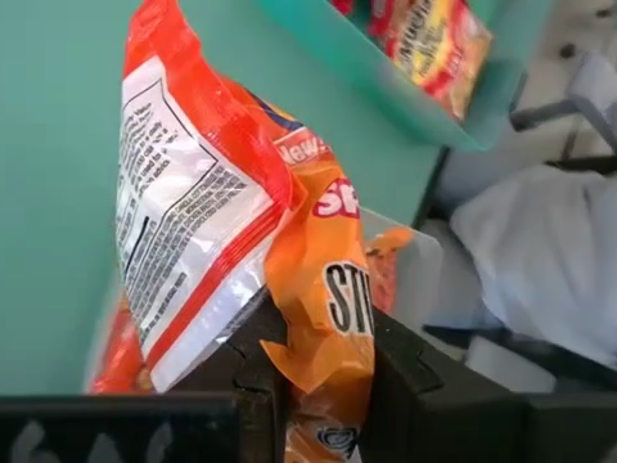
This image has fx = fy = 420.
What is the direct line distance between the point at (61, 194) and the orange packet seen at (319, 309) in cm? Leave out the unit.
Answer: 25.2
How far off is the orange packet seen at (319, 309) from whoever took this picture in cm? Leave out the unit.
Answer: 7.5
How much distance separates the camera from the point at (57, 374) in cm? Leave out the unit.
Answer: 26.6
Of the point at (312, 386) and the point at (61, 194), which one is farther from the camera?
Answer: point at (61, 194)
What's the z-distance of the point at (339, 76) from the camera in cm? Leave out the unit.
Answer: 37.2
Which one is more in the foreground, the point at (306, 337) or the point at (170, 120)?
Answer: point at (306, 337)
Is it more than 40 centimetres from the camera to the point at (107, 79)? (Y/N)
Answer: N
How far from the point at (57, 374) is the point at (170, 120) in cm? Leave out the unit.
Answer: 24.5
